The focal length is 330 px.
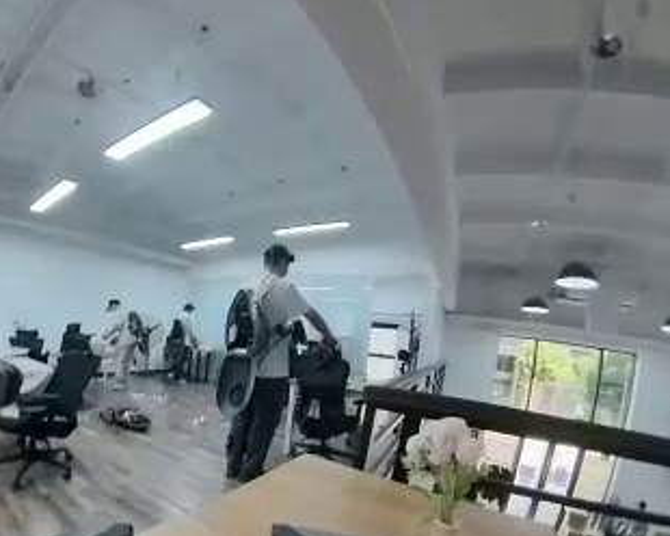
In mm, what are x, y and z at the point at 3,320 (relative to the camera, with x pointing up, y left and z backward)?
(-436, 4761, -3164)

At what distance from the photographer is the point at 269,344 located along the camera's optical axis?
7.176ft

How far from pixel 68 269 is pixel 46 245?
55.4 centimetres

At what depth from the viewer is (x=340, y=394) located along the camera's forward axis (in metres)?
2.62

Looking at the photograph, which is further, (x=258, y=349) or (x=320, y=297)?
(x=320, y=297)

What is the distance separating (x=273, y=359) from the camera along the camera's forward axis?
2200 mm

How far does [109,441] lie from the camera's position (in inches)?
84.96

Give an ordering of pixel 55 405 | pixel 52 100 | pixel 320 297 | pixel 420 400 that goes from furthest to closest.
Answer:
pixel 320 297 > pixel 52 100 > pixel 55 405 > pixel 420 400

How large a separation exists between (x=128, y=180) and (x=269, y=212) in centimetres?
245.8

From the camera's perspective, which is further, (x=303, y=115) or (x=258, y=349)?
(x=303, y=115)

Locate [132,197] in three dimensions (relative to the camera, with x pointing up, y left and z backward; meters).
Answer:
(1.412, 3.298, -5.056)

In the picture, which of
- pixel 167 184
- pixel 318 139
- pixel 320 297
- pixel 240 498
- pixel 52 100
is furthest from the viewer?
pixel 320 297

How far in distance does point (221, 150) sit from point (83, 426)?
3.83 meters

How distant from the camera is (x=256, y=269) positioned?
19.534 feet

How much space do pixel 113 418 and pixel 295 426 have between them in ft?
6.60

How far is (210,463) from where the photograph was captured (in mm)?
2239

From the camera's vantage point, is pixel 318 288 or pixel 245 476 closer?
pixel 245 476

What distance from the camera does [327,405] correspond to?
2.62 m

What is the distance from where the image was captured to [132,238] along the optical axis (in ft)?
17.68

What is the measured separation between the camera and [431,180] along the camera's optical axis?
2161 mm

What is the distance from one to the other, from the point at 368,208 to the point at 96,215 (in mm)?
4707

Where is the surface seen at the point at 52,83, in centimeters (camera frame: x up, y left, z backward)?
(210.5, 247.6, -244.4)

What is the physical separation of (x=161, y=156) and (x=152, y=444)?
3.75 meters
